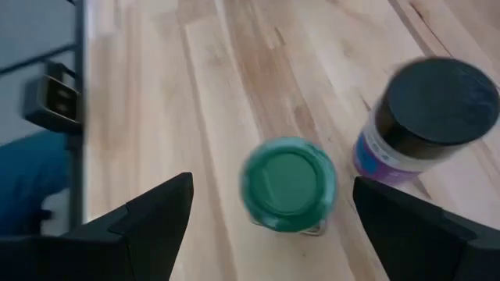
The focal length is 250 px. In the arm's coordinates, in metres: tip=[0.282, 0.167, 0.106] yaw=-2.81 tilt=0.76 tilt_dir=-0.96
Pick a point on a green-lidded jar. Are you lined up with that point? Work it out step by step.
Green-lidded jar: pixel (289, 179)
Going straight down, the gripper lands at: (278, 188)
Error right in the image ≈ 0.006 m
Error up in the image ≈ 0.004 m
Image right, in the arm's axes = (cos(yaw), sin(yaw)) = (cos(-2.81), sin(-2.81)) = (-0.946, -0.326)
Image up, in the arm's axes = (-sin(yaw), cos(yaw)) = (0.326, -0.946)
Move = error right × image right + error up × image up = 0.006 × (-0.946, -0.326) + 0.004 × (0.326, -0.946) = (-0.004, -0.006) m
New position = tip + move = (0.282, 0.167) + (-0.004, -0.006) = (0.278, 0.161) m
Distance to move = √((-0.004)² + (-0.006)²) = 0.007 m
Lined up (within 0.02 m)? 0.007 < 0.02, so yes
